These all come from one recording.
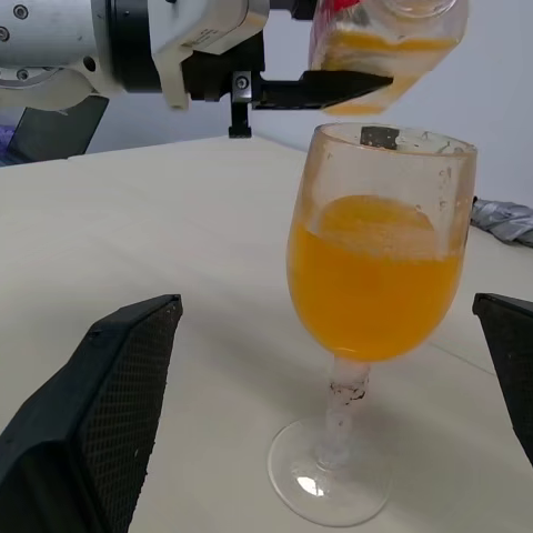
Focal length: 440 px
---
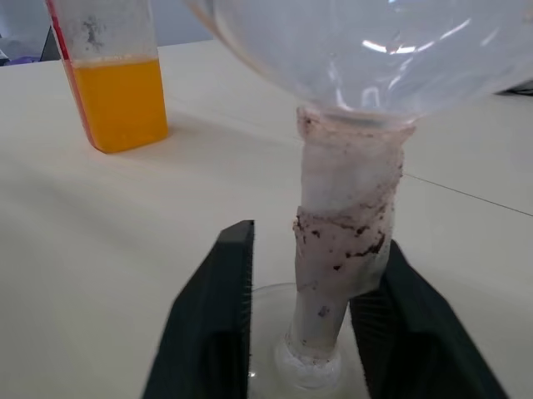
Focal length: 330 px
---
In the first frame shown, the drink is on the right.
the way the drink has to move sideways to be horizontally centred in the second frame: right.
